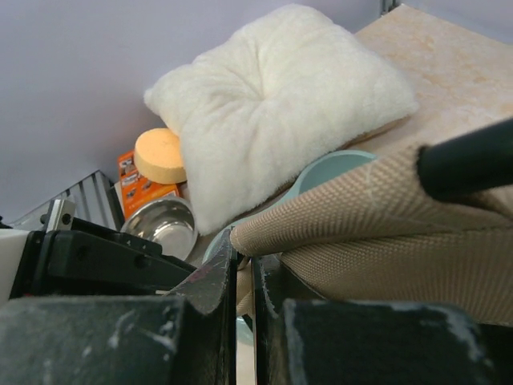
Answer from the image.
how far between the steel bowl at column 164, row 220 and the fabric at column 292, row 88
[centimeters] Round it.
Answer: 28cm
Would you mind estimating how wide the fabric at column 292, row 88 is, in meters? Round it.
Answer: 0.30m
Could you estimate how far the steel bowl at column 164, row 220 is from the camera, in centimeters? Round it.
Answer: 50cm
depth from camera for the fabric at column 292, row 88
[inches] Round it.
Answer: 18in
